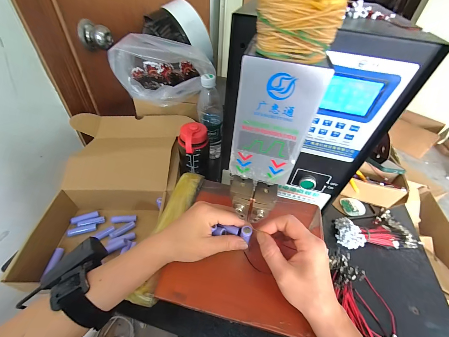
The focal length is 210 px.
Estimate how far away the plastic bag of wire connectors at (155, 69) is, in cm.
52.5
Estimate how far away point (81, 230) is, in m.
0.40
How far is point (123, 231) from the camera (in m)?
0.41
